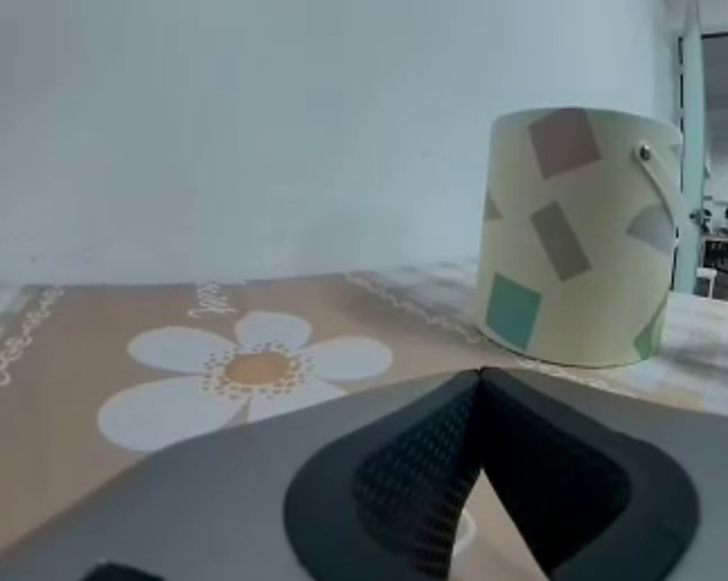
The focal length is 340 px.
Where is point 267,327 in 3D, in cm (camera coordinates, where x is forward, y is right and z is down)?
(28.7, -7.6, 3.0)

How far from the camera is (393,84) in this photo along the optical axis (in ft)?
1.418

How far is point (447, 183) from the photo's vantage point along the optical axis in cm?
53.5

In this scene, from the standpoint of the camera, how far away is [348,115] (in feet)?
1.364

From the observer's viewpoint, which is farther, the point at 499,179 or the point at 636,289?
the point at 499,179

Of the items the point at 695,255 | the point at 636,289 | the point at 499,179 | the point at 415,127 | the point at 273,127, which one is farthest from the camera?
the point at 695,255

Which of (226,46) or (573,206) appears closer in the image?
(573,206)

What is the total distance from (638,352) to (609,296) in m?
0.058

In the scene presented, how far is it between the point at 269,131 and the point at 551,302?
1.142 ft

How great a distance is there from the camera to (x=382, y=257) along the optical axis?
50.5cm

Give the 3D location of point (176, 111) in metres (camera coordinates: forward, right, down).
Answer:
(0.324, -0.205, -0.168)

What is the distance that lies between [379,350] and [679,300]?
0.389 m

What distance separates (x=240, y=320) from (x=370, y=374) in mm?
128

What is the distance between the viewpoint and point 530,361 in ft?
0.750

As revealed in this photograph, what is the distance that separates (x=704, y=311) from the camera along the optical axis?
10.73 inches

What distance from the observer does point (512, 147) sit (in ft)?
0.712

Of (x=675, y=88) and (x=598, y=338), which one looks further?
(x=675, y=88)

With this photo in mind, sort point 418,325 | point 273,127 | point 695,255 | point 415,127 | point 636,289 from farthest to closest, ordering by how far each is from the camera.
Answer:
point 695,255 → point 415,127 → point 273,127 → point 418,325 → point 636,289

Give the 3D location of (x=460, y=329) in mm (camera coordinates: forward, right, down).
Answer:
(291, 81, 36)

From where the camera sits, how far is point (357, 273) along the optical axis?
465 mm

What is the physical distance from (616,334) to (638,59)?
5.343 ft

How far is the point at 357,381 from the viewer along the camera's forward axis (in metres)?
0.216

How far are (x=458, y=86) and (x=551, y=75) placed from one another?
0.355 meters
